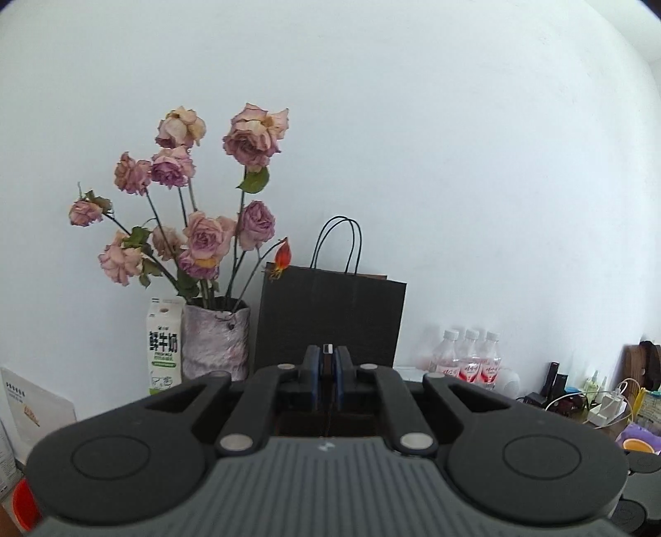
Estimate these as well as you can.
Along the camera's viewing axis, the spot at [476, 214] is 66.2 centimeters out.
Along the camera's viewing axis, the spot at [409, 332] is 67.5 centimeters out.
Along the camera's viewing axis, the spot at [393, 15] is 59.5 centimeters out.
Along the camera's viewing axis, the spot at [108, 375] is 62.7 centimeters out.
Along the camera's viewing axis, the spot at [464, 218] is 66.1 centimeters out.
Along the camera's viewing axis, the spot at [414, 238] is 65.5 centimeters out.
